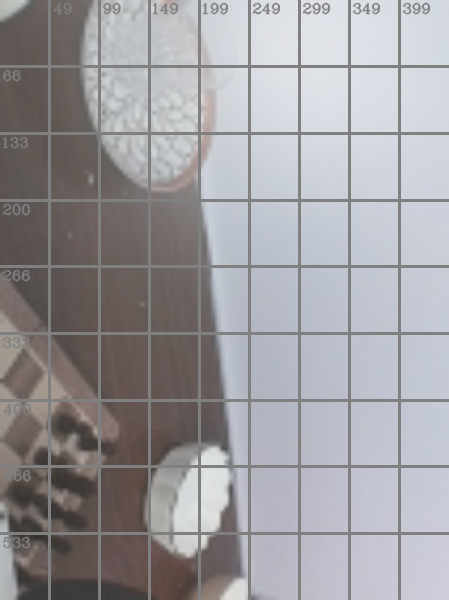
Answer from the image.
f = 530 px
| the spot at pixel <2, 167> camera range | 360mm |
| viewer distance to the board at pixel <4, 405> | 343mm |
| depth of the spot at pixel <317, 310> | 631mm |
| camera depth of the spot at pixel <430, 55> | 472mm |
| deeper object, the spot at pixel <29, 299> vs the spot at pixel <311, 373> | the spot at pixel <311, 373> |
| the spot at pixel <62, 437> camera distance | 398mm |
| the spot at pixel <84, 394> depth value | 419mm |
